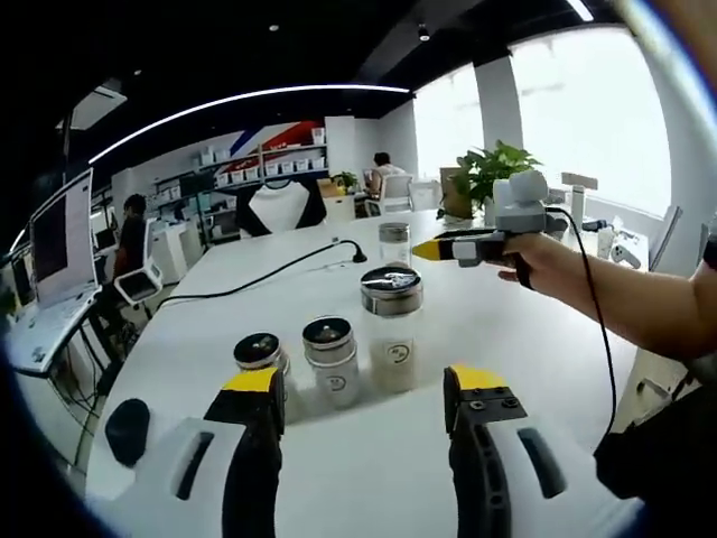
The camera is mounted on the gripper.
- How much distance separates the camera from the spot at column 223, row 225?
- roughly 4293 mm
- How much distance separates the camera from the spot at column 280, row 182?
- roughly 1163 mm
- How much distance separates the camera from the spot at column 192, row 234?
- roughly 3101 mm
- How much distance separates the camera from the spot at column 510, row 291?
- roughly 394 mm
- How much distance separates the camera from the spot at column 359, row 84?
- roughly 3010 mm
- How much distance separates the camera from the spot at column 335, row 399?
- roughly 202 mm
